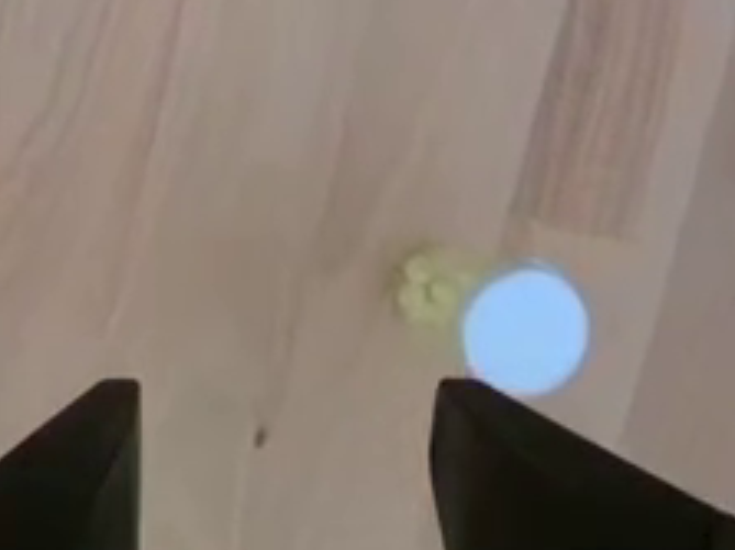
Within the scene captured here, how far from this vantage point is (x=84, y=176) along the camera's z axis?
0.26 m

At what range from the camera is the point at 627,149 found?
0.29m

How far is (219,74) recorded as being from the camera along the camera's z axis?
0.860 feet

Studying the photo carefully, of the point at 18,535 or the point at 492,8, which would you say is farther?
the point at 492,8

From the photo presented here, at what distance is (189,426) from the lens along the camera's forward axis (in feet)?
0.89

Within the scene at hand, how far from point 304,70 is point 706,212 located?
11.6cm

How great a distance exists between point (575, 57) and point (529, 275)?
8.7cm

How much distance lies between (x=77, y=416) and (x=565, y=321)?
14.7 cm

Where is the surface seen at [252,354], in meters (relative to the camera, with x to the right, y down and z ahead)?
(-0.030, 0.020, 0.274)

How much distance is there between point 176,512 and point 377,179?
10.0 centimetres

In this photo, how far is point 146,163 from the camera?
0.26 m

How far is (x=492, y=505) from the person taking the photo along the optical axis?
0.09m

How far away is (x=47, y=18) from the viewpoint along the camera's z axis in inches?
9.79

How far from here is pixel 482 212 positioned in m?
0.29

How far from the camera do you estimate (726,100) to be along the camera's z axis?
0.983 ft

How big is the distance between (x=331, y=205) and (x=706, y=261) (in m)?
0.10

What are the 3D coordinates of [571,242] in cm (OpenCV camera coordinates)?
(5.2, -0.9, 29.3)

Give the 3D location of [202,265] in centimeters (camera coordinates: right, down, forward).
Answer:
(-4.2, -0.3, 26.7)
